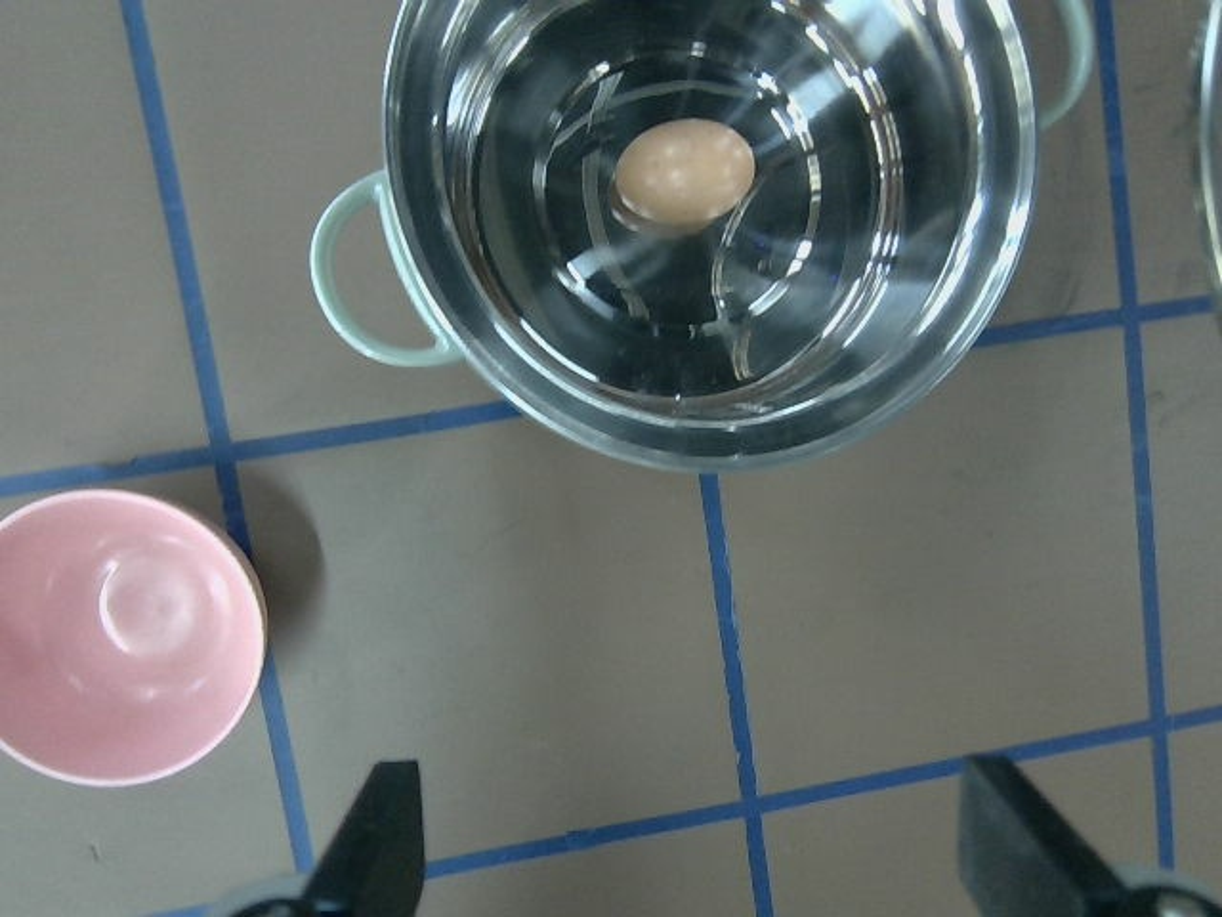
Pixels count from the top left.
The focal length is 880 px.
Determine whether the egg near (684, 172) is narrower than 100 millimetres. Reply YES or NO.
YES
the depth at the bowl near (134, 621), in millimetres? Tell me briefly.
The camera is separated from the bowl near (134, 621) by 432 millimetres.
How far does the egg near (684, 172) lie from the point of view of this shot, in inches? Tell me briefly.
In this image, the depth of the egg near (684, 172) is roughly 14.6 inches.
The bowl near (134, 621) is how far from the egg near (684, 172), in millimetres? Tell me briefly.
Straight-line distance, the egg near (684, 172) to the bowl near (134, 621): 338 millimetres.
